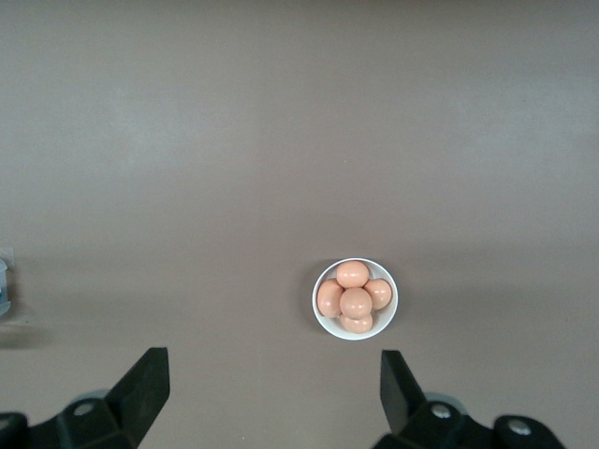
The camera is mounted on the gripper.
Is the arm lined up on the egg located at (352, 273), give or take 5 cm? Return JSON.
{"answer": false}

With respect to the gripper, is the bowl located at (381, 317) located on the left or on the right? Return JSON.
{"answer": "right"}

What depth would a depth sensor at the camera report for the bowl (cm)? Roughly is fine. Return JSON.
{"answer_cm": 51}

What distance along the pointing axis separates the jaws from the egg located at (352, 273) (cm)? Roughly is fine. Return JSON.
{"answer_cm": 33}

